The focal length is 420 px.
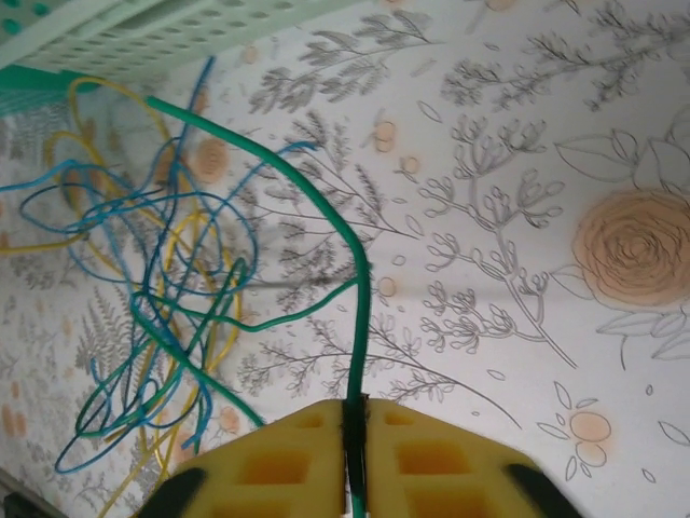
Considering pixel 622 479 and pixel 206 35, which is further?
pixel 206 35

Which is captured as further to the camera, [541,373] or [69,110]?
[69,110]

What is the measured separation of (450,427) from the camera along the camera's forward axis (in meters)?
0.07

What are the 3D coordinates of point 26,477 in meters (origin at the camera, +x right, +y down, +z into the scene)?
(-0.363, 0.246, 0.470)

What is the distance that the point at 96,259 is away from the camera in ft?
1.12

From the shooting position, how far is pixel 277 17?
20.2 cm

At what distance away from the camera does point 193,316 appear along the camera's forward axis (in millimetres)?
274

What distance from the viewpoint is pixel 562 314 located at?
5.98 inches

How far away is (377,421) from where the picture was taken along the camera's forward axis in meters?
0.08

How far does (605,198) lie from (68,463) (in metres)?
0.50

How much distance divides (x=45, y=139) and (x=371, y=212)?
35.3cm

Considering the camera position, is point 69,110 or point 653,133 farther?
point 69,110

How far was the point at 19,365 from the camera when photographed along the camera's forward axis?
0.46 metres

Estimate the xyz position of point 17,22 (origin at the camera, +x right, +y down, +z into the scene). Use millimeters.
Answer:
(-189, -135, 239)

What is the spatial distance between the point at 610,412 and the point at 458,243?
0.08 m

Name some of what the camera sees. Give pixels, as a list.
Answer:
- green cable (362, 313)

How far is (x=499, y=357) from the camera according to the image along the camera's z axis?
16.6cm

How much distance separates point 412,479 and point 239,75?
232mm
